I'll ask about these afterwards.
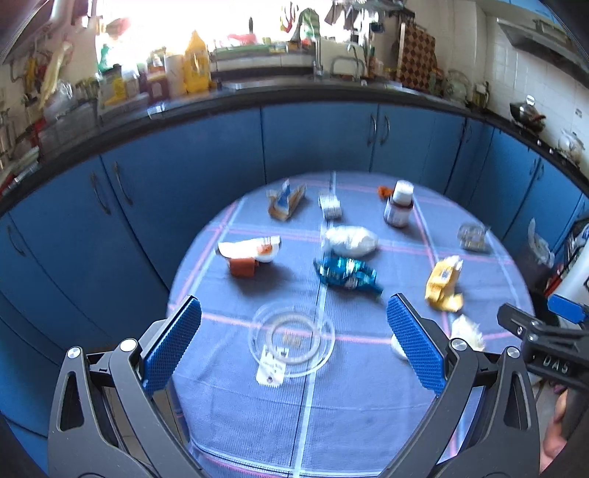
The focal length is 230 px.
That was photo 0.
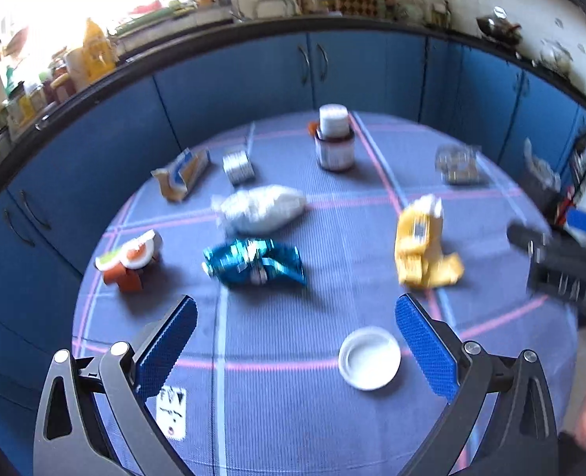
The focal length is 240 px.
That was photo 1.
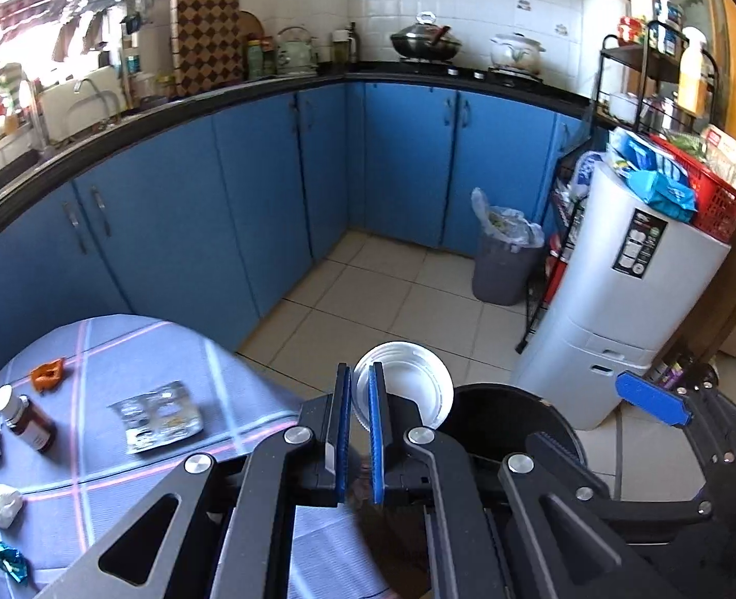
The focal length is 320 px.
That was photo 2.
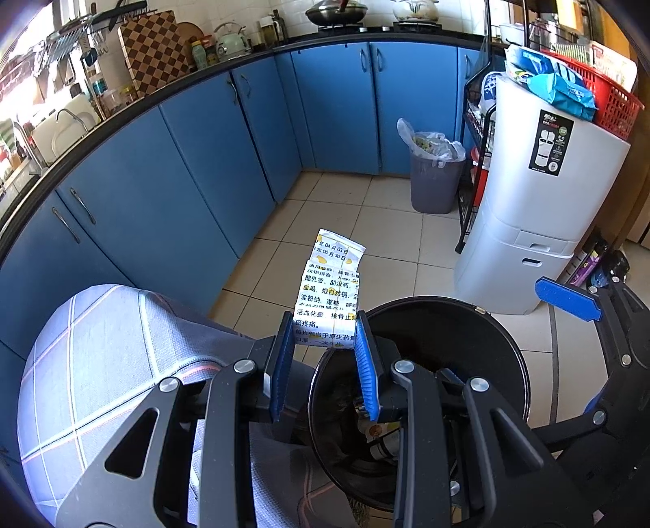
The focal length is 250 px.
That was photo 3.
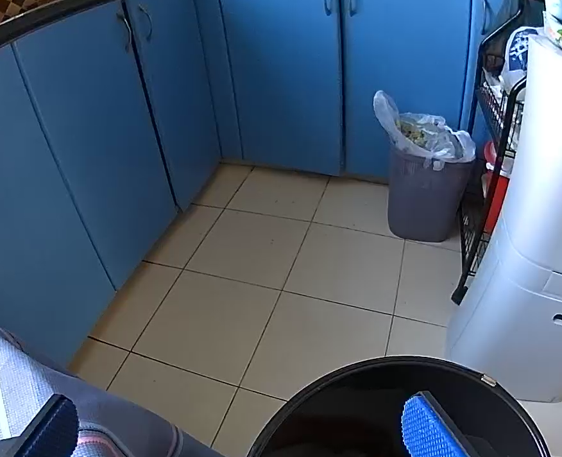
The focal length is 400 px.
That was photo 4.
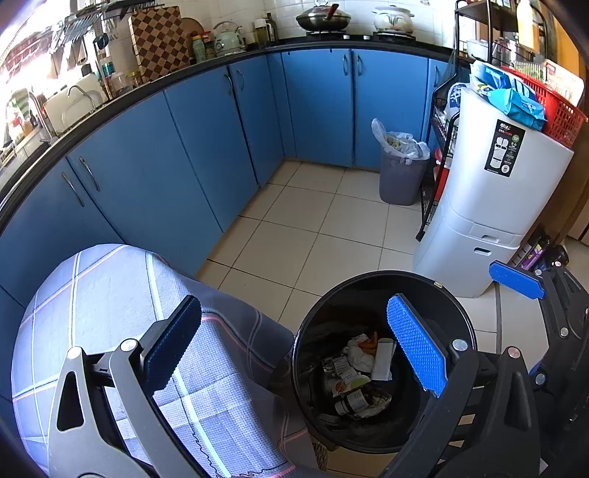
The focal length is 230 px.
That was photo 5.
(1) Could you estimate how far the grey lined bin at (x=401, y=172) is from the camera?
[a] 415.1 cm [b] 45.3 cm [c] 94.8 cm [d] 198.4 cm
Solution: c
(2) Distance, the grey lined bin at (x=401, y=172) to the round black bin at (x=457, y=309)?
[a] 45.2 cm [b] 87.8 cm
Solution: b
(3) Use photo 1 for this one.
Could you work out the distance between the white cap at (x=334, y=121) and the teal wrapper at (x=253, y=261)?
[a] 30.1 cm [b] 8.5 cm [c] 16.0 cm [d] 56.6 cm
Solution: c
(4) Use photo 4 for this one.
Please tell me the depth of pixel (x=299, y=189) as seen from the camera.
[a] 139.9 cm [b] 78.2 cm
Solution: a
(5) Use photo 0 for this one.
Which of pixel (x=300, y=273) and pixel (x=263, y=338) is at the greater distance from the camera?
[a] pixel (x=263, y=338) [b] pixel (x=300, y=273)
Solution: b
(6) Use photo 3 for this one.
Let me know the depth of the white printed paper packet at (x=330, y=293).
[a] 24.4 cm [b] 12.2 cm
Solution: b
